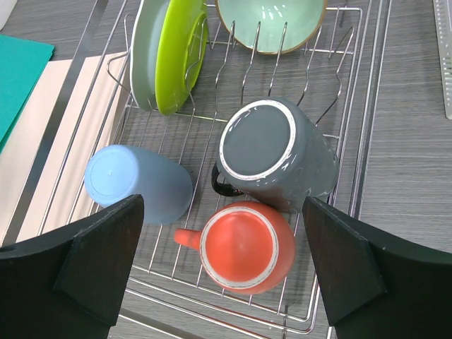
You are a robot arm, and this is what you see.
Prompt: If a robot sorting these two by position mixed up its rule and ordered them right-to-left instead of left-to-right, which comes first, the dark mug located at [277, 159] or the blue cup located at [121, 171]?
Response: the dark mug

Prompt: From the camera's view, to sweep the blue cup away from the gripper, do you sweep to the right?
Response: no

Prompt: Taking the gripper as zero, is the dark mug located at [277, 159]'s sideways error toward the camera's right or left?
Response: right

